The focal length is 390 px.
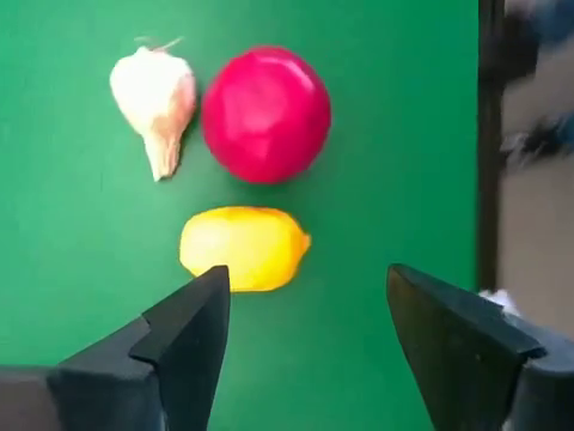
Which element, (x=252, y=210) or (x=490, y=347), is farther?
(x=252, y=210)

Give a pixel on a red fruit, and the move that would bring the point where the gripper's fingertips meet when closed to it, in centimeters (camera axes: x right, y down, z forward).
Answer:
(267, 114), offset (-1.5, -6.7, 7.0)

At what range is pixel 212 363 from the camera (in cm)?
9.1

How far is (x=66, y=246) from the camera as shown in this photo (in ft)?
0.76

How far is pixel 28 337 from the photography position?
0.23 metres

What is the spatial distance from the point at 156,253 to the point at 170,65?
110 mm

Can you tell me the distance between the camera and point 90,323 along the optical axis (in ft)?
0.77

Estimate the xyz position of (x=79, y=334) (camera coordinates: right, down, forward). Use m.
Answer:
(-0.130, 0.074, 0.235)

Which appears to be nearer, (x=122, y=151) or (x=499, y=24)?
(x=122, y=151)

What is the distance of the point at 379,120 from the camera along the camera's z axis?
24.9 centimetres

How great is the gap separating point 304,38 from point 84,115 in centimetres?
14.2

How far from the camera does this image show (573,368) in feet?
0.18

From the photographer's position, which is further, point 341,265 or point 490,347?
point 341,265

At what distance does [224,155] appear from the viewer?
0.19 meters

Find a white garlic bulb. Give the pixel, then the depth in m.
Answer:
(154,97), 0.196 m

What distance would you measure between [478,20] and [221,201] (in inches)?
7.88

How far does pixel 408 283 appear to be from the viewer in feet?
0.30

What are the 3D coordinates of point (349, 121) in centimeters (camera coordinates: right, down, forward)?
(3.9, -5.9, 24.7)

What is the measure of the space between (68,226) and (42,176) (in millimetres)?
34

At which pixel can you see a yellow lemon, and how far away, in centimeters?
(243, 249), 20.1 centimeters
